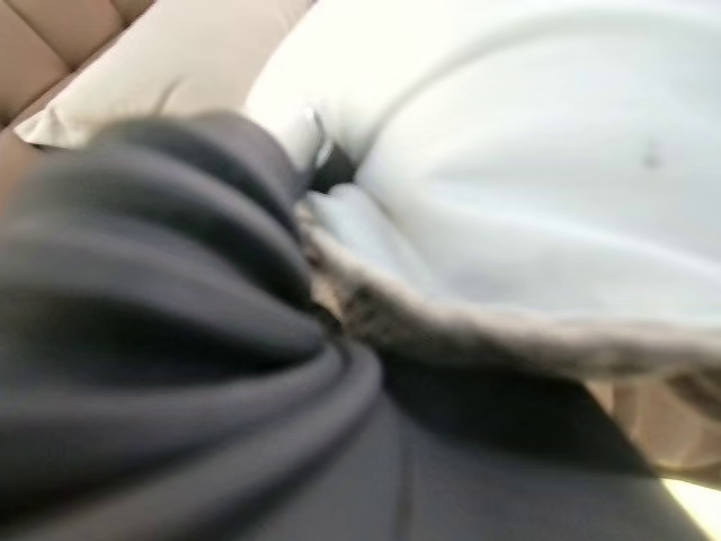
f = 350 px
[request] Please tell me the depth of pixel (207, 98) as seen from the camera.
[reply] Depth: 48.8 centimetres.
